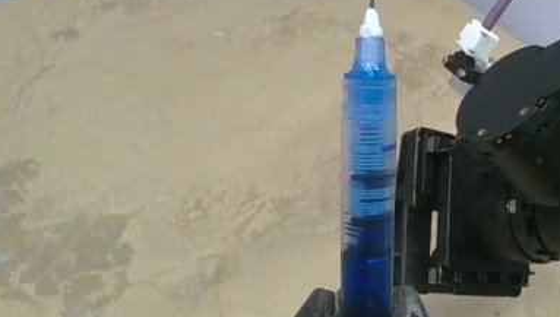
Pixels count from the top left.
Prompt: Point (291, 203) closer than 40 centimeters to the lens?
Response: no

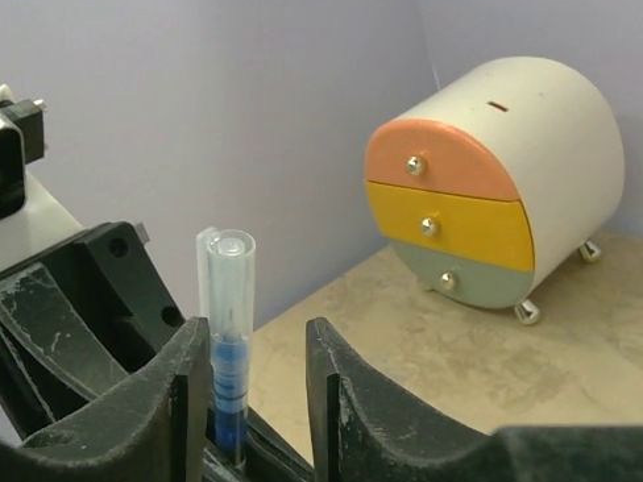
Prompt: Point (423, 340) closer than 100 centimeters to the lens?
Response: yes

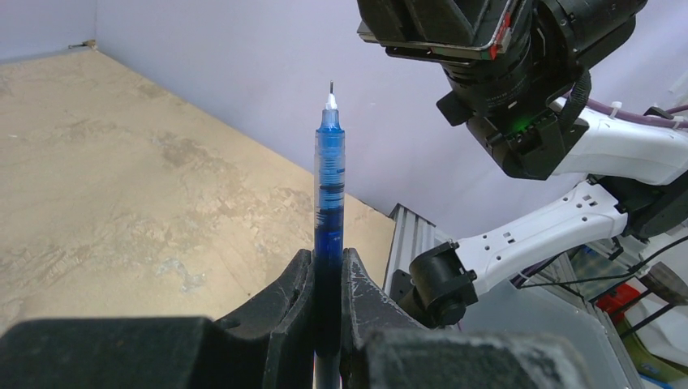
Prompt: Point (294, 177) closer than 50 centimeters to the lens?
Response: no

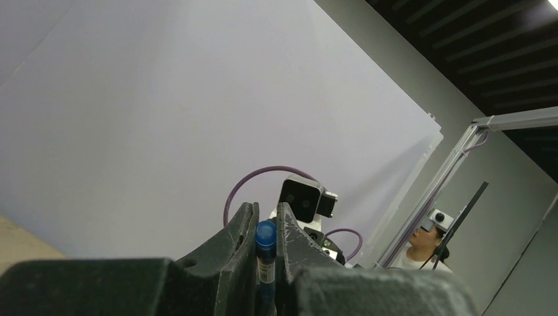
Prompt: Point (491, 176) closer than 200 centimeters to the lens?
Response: no

